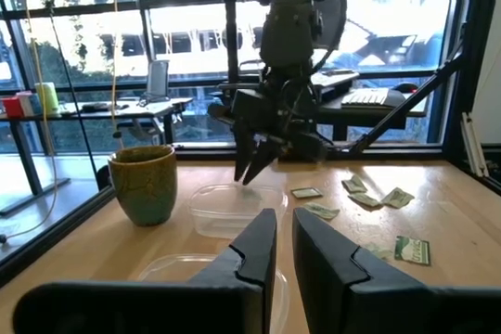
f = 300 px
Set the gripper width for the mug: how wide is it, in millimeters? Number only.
90

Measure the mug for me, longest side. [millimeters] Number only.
132

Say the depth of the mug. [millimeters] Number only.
430

